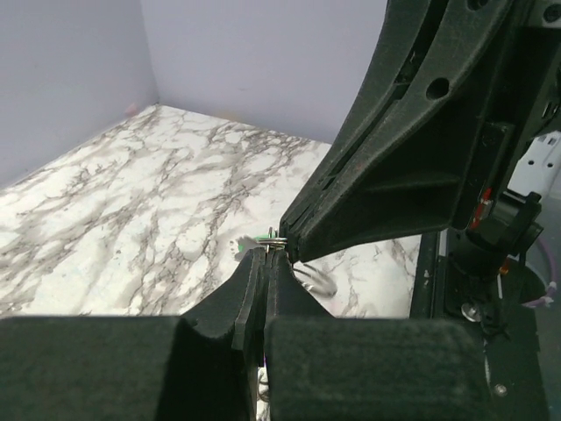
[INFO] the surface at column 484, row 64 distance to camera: 5 in
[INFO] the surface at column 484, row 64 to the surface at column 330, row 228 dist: 3 in
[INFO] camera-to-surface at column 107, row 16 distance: 28 in
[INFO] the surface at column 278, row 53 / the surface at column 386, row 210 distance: 27 in
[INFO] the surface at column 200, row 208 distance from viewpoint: 23 in
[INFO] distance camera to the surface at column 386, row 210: 6 in
